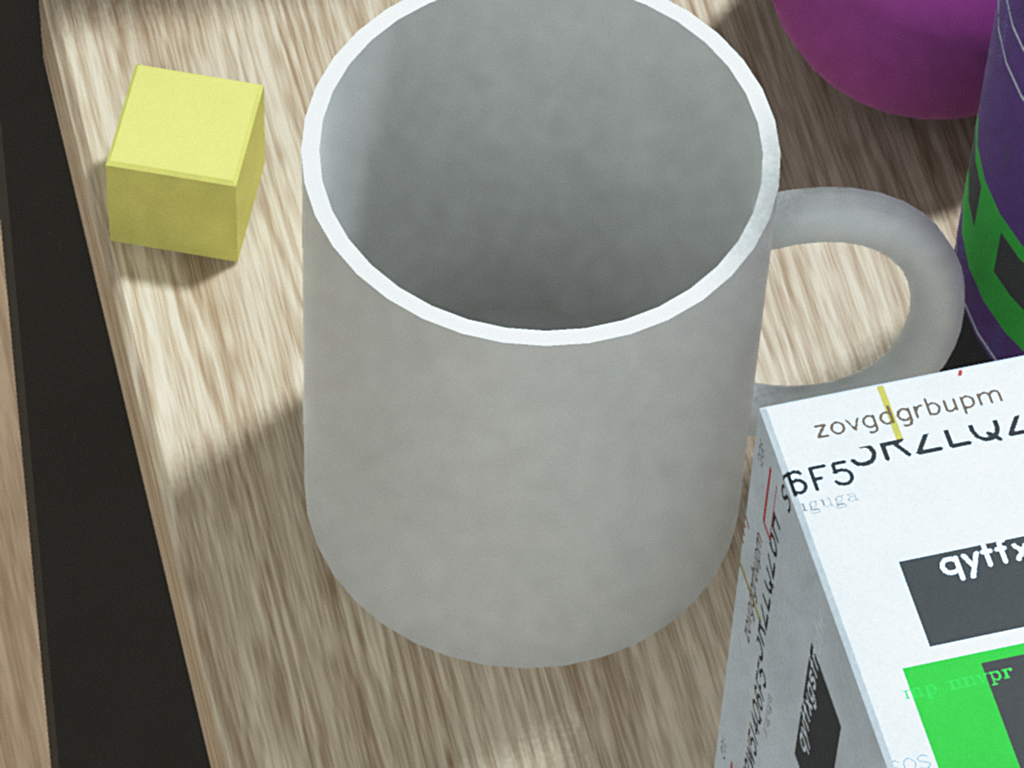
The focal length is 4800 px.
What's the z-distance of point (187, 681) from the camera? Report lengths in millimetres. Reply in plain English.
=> Relative to the camera, point (187, 681) sits at a depth of 1212 mm.
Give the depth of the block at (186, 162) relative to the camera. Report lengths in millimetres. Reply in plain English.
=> The camera is separated from the block at (186, 162) by 918 mm.
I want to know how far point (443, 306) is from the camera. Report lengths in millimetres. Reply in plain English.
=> Point (443, 306) is at a depth of 921 mm.
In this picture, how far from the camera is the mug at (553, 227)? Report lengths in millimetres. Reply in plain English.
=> The distance from the camera to the mug at (553, 227) is 906 mm.
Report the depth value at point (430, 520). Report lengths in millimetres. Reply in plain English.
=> Measured from the camera, point (430, 520) is 852 mm away.
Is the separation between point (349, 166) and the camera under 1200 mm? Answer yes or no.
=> yes
